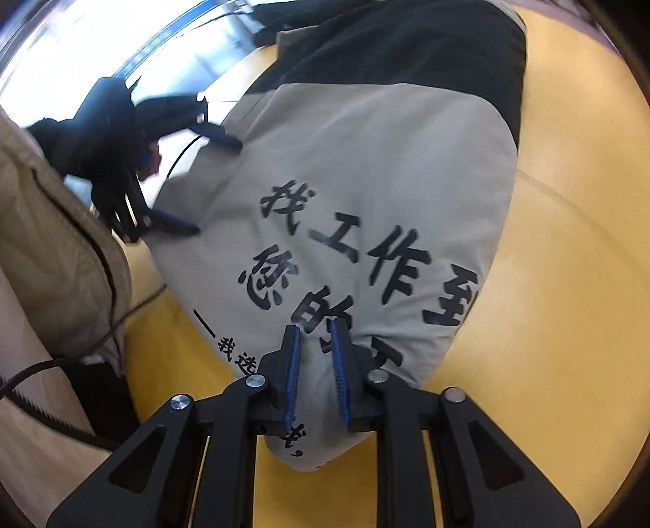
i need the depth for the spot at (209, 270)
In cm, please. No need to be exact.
17 cm
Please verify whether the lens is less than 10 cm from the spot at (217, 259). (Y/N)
N
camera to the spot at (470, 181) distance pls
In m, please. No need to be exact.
0.11 m
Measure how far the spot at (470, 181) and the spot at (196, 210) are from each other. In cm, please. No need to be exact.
20 cm
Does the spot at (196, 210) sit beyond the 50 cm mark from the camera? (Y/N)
N
